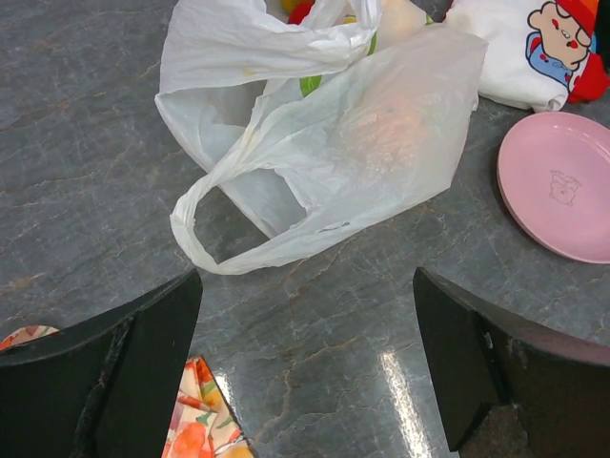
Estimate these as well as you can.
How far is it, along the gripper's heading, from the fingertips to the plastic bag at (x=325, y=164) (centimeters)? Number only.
19.5
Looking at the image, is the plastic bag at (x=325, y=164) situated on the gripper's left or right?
right
